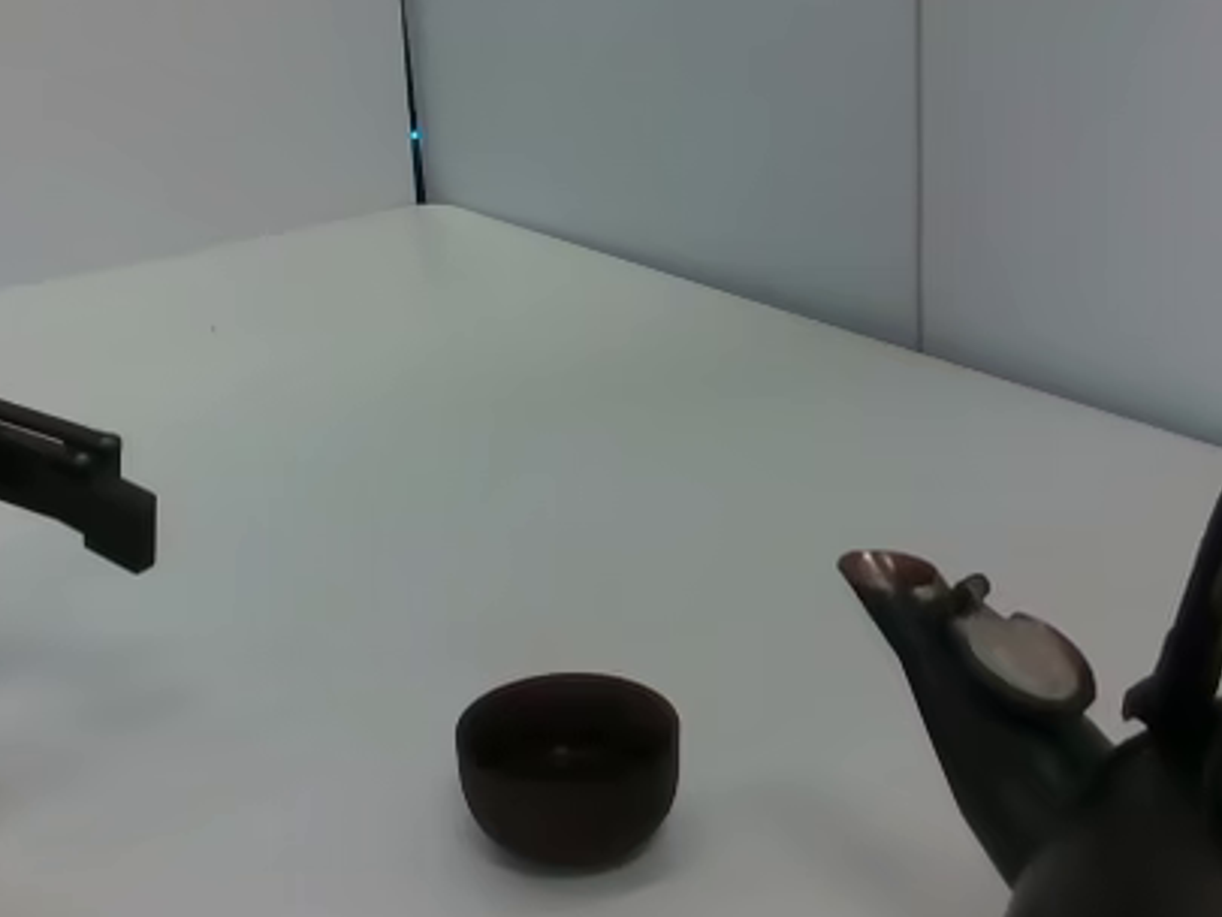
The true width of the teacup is 5 cm.
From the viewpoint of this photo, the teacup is 43 cm away.
